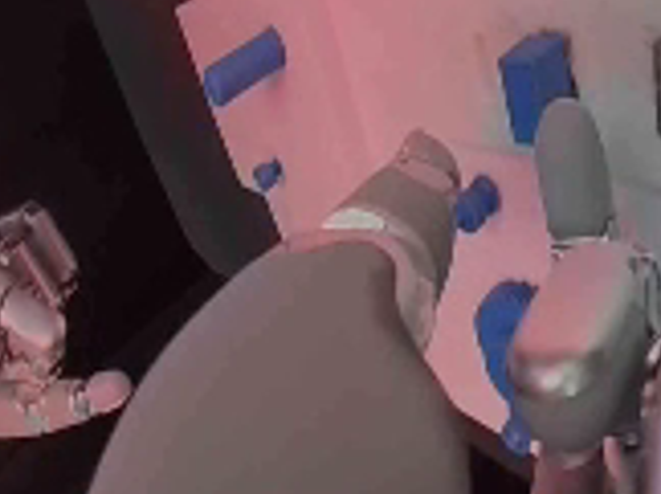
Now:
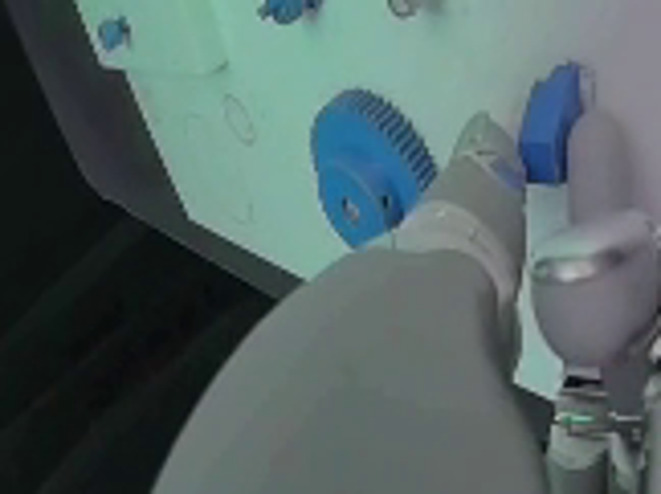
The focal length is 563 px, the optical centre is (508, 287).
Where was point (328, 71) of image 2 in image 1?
[498, 267]
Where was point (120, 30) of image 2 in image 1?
[274, 173]
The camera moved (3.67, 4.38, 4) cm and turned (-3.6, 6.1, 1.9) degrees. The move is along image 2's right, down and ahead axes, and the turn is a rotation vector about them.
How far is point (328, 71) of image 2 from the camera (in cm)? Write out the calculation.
Match in image 1: (498, 267)
Lens distortion: too large to triangulate
Depth by eye: about 20.5 cm
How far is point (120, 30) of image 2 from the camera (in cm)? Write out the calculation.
Match in image 1: (274, 173)
Lens distortion: too large to triangulate
Depth by eye: about 23.6 cm
